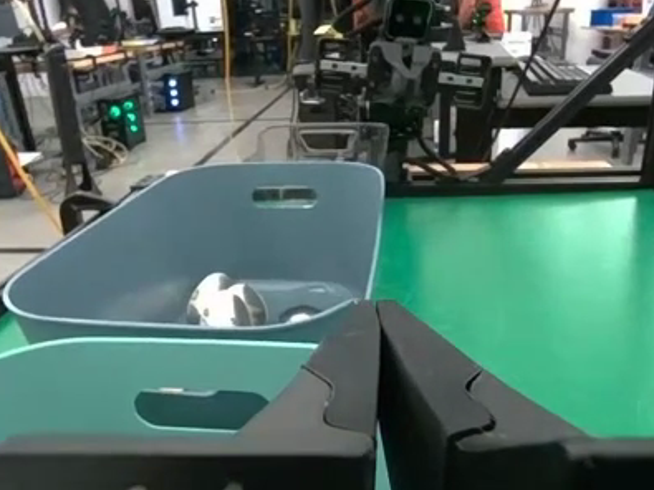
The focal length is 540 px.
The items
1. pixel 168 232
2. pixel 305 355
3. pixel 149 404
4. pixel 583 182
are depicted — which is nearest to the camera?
pixel 305 355

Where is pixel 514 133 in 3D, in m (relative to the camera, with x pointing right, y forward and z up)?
(0.403, 1.149, 0.241)

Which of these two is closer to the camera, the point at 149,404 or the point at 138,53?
the point at 149,404

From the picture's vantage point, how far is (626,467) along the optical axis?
3.5 cm

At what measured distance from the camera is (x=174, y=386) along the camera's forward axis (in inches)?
8.62

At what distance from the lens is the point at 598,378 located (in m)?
0.352

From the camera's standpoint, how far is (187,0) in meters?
4.762

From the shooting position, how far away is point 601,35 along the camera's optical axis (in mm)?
4203

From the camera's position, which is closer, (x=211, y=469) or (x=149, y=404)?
(x=211, y=469)

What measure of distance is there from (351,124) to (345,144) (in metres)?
0.031

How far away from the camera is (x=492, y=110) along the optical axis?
1135 millimetres

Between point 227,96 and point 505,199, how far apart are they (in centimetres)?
469.9

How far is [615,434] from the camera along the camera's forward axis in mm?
308

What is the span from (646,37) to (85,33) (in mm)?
4418

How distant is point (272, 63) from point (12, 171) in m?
2.477

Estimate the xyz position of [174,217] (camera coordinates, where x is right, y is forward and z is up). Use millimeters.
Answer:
(-130, 458, 23)

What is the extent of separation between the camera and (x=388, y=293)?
49.5cm

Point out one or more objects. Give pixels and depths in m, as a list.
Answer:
- teal plastic bin [42,401]: 0.221 m
